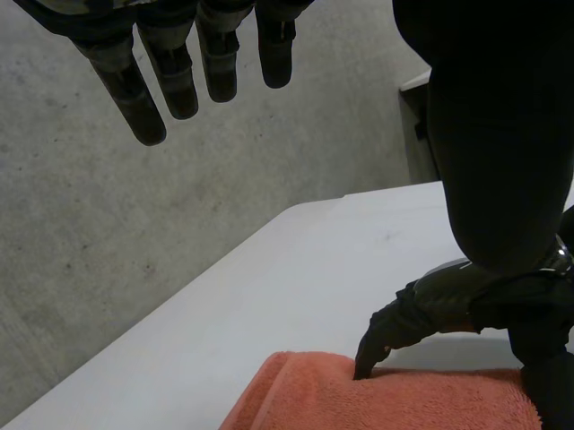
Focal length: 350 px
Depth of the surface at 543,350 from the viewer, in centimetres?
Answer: 21.2 cm
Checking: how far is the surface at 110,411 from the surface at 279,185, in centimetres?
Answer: 66.2 cm
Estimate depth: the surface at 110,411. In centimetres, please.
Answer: 42.0 cm
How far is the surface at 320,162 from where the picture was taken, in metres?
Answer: 1.120 m
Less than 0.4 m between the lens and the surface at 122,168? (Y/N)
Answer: N
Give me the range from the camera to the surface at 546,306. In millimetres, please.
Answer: 206 mm
